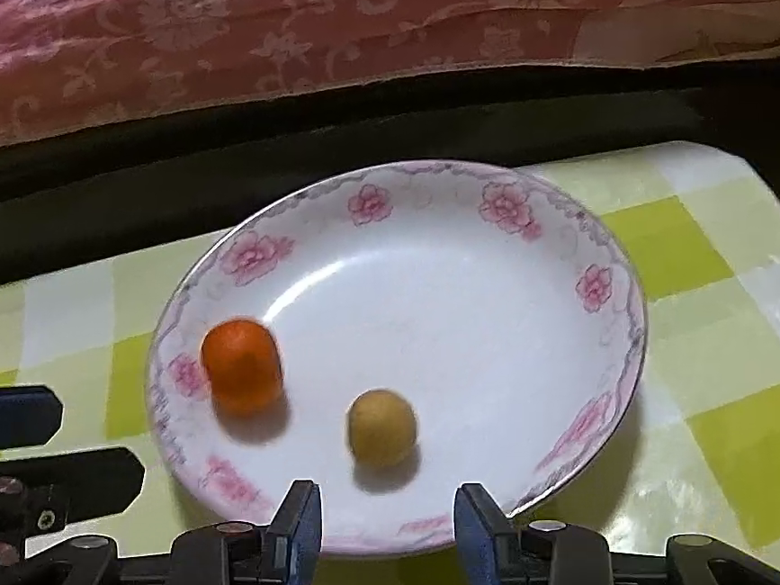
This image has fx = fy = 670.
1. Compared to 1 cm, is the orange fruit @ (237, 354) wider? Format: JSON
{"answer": true}
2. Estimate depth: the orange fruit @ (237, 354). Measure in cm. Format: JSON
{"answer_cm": 23.6}
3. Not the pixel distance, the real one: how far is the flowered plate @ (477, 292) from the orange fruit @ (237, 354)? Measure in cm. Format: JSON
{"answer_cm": 10.2}
